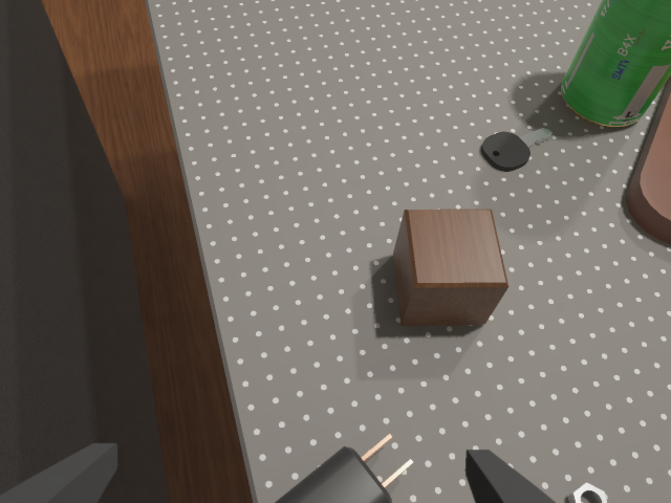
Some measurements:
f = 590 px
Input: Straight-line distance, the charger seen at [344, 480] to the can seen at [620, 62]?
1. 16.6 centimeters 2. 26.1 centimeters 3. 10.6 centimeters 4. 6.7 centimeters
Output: 2.
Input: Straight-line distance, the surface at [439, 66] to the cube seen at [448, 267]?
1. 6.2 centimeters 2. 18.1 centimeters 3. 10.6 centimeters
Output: 2.
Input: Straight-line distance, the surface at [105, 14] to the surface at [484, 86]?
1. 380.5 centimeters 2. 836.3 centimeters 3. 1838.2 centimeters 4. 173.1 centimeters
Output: 4.
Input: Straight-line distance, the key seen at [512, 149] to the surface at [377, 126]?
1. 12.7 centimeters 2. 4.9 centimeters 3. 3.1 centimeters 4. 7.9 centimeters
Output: 4.
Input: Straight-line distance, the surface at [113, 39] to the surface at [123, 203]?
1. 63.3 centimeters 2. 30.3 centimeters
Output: 1.
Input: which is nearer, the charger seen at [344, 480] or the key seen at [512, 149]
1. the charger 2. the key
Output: 1.
